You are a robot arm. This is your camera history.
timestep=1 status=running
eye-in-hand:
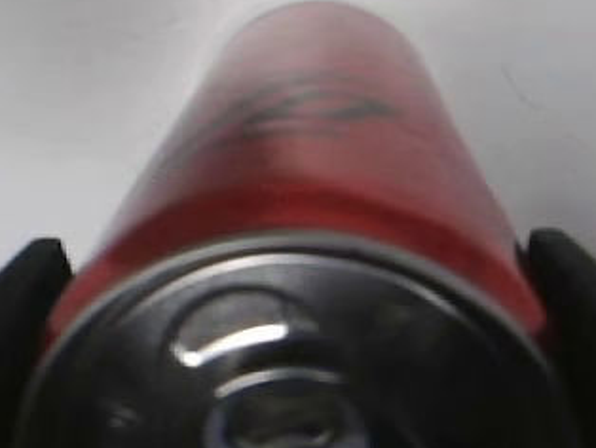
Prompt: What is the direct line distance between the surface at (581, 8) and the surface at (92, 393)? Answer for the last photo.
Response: 0.161 metres

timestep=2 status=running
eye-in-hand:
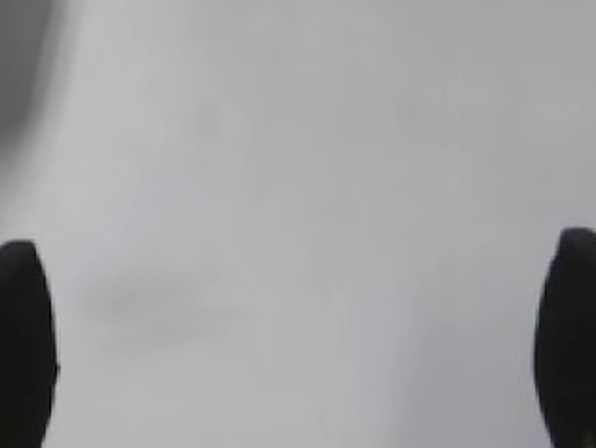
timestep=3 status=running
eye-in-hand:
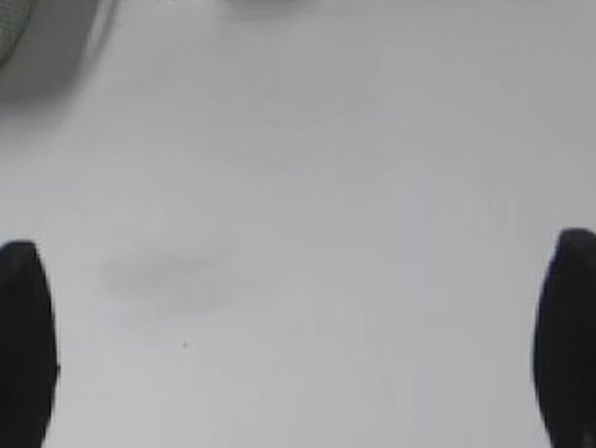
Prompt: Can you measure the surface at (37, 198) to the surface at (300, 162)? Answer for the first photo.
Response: 0.146 metres

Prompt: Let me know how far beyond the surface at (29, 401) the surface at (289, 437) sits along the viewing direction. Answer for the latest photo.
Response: 0.224 metres

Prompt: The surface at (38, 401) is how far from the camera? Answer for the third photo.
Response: 0.117 metres

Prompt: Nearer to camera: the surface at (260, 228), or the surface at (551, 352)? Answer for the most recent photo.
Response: The surface at (551, 352)

